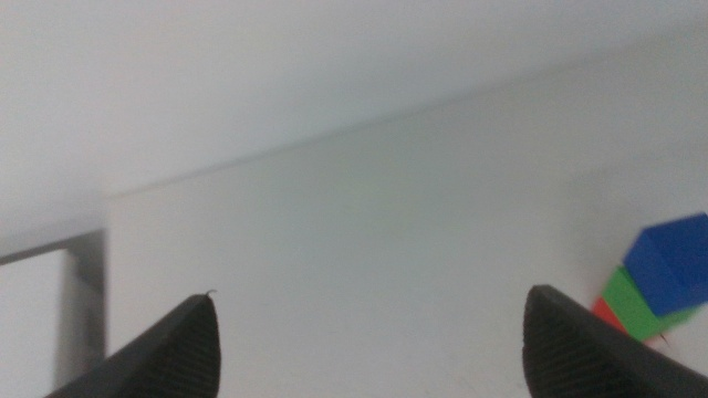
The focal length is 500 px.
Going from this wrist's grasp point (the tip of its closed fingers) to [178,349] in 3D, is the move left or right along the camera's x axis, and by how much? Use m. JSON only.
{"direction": "left", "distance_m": 0.038}

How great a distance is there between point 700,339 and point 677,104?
306 millimetres

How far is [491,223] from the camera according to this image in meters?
0.556

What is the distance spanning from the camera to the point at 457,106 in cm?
66.2

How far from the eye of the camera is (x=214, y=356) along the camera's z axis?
11.5 cm

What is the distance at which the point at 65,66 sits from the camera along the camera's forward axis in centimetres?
48.7

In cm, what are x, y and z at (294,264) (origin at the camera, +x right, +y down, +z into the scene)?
(-6.5, 7.3, 55.7)

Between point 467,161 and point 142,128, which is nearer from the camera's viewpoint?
point 142,128

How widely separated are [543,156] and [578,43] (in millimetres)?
184

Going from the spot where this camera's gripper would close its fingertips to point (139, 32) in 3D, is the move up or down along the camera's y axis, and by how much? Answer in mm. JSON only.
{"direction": "up", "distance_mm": 191}

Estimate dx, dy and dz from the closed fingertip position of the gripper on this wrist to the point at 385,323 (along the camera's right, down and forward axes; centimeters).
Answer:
(2.8, 9.4, 38.6)

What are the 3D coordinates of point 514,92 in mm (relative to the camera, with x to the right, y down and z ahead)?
(213, -141, 664)

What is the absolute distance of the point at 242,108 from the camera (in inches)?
23.08

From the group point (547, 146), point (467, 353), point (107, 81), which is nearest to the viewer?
point (467, 353)

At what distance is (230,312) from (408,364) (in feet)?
0.639

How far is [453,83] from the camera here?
65.3cm

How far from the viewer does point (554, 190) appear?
571mm

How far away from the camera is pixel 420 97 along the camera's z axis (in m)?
0.656

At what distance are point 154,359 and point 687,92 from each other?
725mm

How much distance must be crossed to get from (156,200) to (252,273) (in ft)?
0.578

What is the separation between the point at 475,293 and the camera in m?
0.512

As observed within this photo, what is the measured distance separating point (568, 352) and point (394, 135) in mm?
562

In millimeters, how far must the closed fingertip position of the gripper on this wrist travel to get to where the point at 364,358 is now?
389

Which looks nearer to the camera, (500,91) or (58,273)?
(58,273)

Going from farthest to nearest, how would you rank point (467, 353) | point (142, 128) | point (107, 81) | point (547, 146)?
point (547, 146) → point (142, 128) → point (107, 81) → point (467, 353)

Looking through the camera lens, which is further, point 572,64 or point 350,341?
point 572,64

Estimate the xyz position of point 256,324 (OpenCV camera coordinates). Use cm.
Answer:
(-10.1, 13.1, 52.2)
